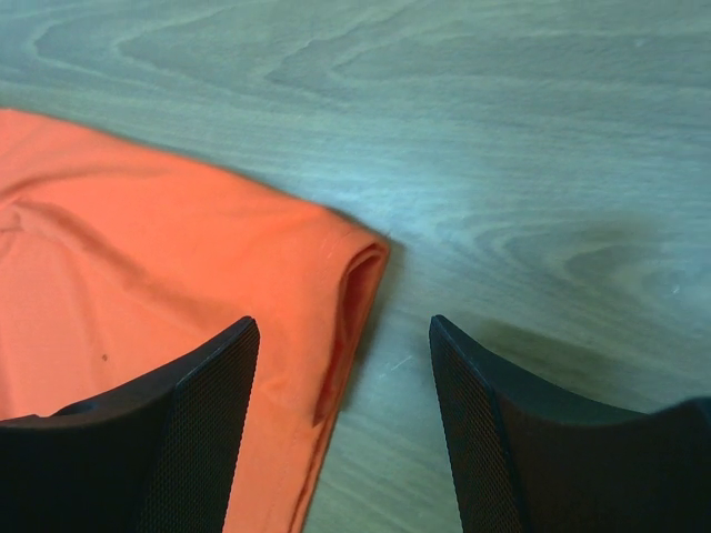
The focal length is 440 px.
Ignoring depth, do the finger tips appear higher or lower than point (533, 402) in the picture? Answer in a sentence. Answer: In the picture, the finger tips appear higher than point (533, 402).
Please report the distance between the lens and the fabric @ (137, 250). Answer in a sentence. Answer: The distance between the lens and the fabric is 26.3 cm.
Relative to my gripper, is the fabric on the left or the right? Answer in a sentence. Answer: Horizontally, the fabric is offset from the gripper to the left.
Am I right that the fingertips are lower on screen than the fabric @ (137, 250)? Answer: Yes.
